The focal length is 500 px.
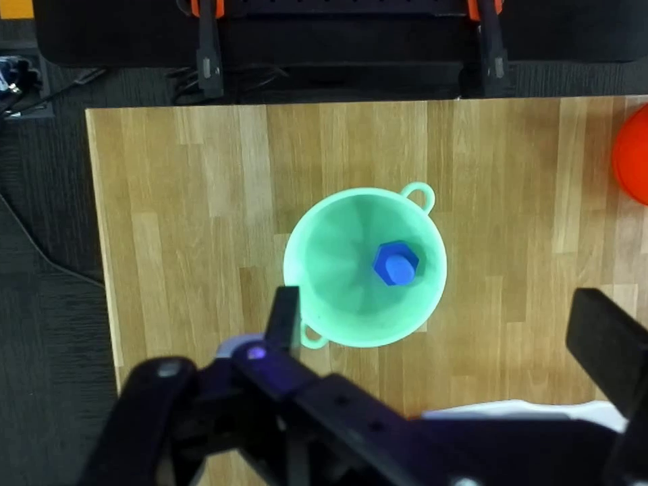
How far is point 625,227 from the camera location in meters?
0.512

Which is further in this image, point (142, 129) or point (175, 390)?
point (142, 129)

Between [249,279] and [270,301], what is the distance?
0.106 feet

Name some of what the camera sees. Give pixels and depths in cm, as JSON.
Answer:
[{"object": "green pot", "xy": [339, 277], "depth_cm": 53.4}]

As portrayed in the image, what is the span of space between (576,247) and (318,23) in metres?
0.349

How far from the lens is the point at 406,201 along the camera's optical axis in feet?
1.507

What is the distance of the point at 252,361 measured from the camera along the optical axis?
0.112 metres

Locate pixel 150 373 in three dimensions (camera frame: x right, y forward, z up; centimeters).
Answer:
(-3.6, 10.6, -2.8)

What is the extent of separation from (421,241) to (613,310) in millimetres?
359

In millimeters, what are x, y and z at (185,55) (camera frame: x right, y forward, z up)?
(-130, 475, 177)

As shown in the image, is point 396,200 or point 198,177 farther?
point 198,177

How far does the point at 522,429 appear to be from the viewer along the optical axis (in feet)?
0.303

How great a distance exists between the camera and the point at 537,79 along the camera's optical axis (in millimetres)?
1162

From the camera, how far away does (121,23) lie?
47.0cm

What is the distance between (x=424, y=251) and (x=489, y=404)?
19.8 centimetres

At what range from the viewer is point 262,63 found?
47.6 cm

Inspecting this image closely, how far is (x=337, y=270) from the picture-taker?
0.533 meters

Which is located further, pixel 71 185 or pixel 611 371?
pixel 71 185
